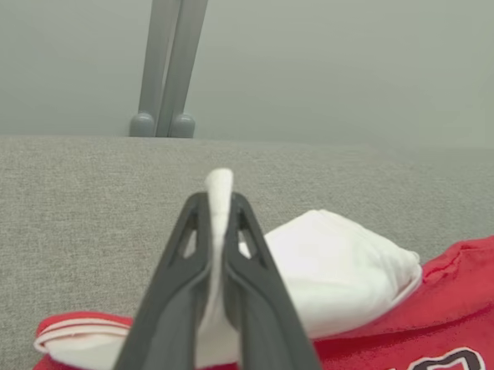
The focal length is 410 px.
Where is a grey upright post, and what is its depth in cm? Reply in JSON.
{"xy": [175, 22], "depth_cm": 58.4}
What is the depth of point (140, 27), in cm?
57.2
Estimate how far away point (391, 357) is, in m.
0.205
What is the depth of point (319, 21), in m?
0.650
